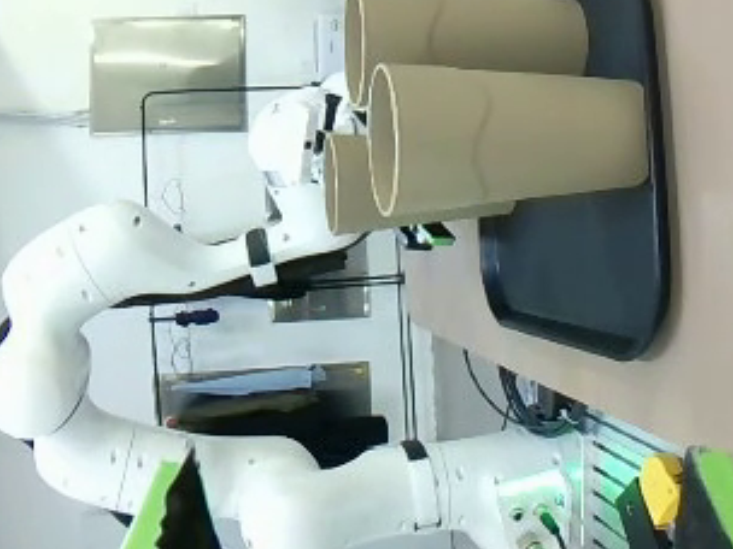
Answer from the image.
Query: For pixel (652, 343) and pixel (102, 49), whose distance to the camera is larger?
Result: pixel (102, 49)
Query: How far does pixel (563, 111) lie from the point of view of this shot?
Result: 0.467m
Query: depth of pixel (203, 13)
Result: 4.280m
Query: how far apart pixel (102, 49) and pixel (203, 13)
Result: 0.553m
